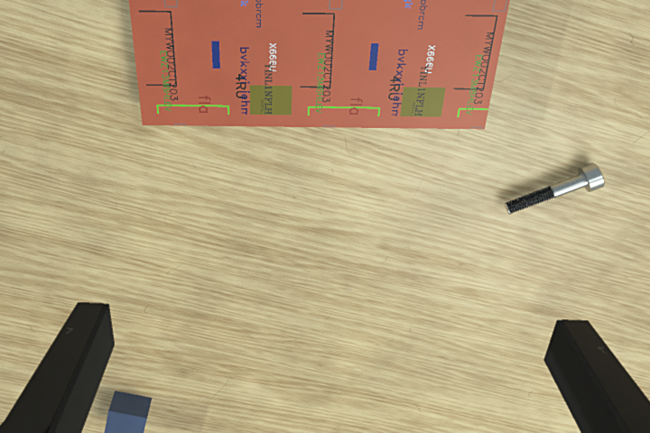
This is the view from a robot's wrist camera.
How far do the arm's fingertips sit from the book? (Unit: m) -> The gap is 0.287 m.
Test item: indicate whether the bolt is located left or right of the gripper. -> Right, as far as I can tell.
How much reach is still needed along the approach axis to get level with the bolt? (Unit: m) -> Approximately 0.296 m.
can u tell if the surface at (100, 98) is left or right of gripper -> Left, judging by the image.
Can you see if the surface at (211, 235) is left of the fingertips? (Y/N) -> Y
